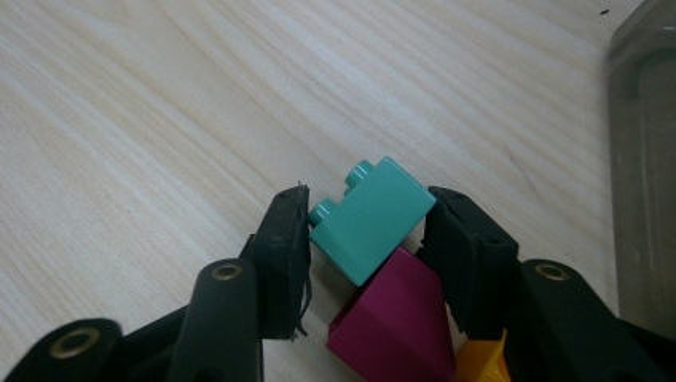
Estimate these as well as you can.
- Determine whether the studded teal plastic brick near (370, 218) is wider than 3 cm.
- no
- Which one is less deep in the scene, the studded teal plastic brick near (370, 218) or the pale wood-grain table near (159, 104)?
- It's the studded teal plastic brick.
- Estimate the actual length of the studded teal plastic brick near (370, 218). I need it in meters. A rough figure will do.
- It comes to about 0.03 m.
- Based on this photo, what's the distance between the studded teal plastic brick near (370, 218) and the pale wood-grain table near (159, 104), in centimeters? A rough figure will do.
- My estimate is 10 cm.
